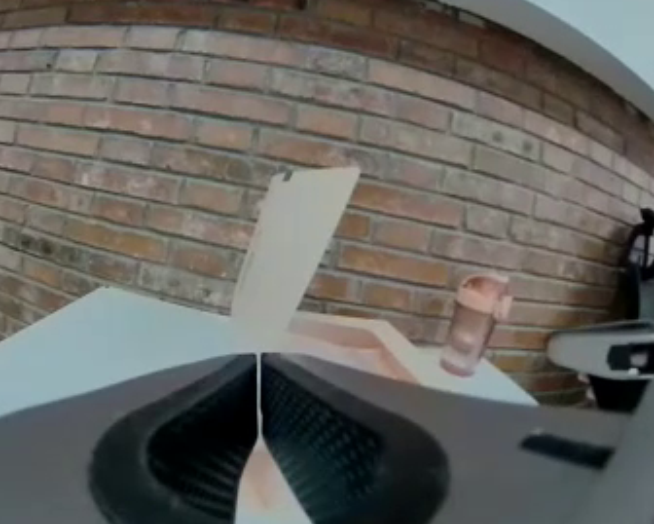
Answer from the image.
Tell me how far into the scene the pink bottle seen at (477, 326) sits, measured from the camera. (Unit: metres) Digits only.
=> 0.510
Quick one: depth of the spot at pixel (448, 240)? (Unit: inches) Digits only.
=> 23.0
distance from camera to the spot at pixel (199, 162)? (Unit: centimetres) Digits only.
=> 46.5
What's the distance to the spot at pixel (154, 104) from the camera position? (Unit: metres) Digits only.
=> 0.422
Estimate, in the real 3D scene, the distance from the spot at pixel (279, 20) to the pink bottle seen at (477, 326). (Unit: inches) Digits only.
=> 25.8
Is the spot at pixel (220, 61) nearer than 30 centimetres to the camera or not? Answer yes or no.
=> no
